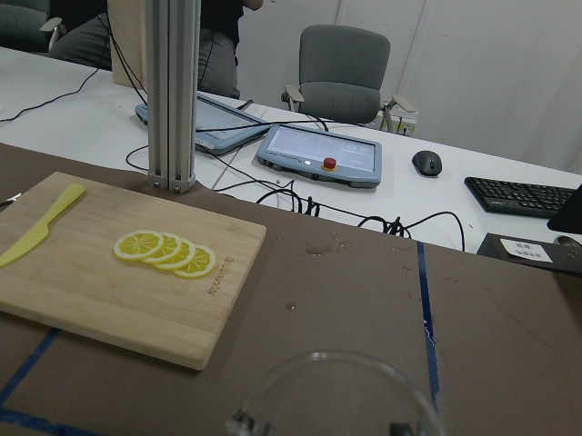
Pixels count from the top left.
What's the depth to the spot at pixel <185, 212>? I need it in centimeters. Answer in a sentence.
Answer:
From where the picture was taken, the spot at pixel <185, 212> is about 59.8cm away.
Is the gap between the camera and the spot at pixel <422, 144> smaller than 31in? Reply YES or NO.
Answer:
NO
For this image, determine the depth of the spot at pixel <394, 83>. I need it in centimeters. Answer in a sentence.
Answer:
Relative to the camera, the spot at pixel <394, 83> sits at a depth of 240.9cm.
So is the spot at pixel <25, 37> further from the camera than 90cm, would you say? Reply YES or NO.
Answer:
YES
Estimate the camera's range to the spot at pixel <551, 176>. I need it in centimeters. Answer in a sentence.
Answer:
The distance between the lens and the spot at pixel <551, 176> is 121.1cm.
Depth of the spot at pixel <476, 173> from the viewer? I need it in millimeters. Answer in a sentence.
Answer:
The spot at pixel <476, 173> has a depth from the camera of 1149mm.
